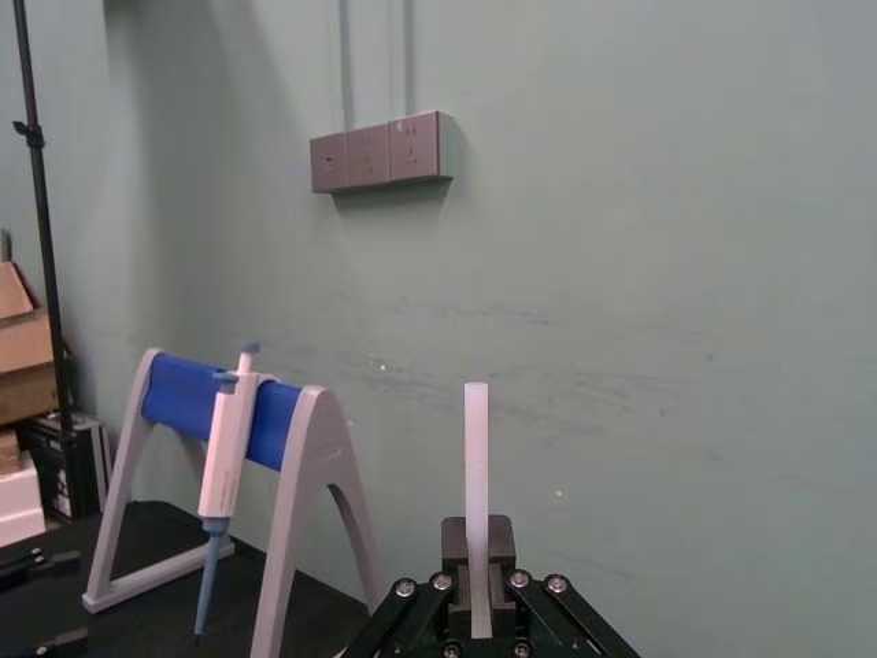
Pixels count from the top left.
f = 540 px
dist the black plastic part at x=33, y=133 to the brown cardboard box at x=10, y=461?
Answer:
983 millimetres
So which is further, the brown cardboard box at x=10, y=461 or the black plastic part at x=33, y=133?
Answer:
the brown cardboard box
